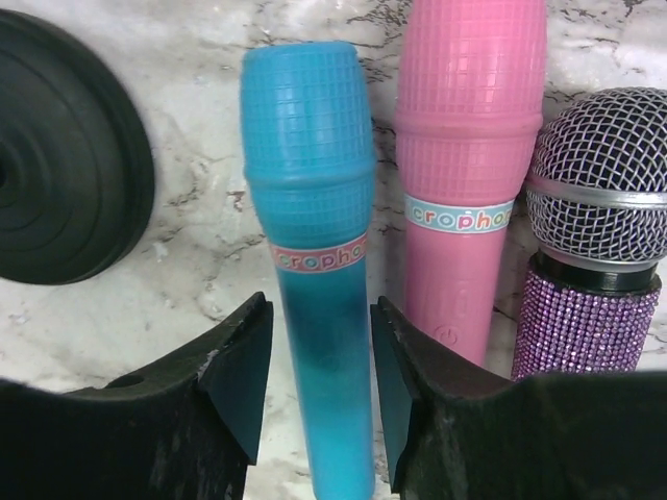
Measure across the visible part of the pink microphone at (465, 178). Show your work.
Real size ≈ 3.7 cm
Opposite edges: (400, 174), (521, 183)
Apparent size = √((521 - 400)² + (183 - 174)²) = 121 px
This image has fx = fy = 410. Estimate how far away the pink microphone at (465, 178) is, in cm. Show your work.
Depth = focal length × real size / apparent size = 410 × 3.7 / 121 = 12.5 cm
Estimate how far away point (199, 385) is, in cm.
7.5
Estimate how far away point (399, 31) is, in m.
0.144
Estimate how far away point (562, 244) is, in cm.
12.8
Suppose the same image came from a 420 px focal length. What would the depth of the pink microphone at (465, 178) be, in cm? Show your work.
Depth = focal length × real size / apparent size = 420 × 3.7 / 121 = 12.8 cm
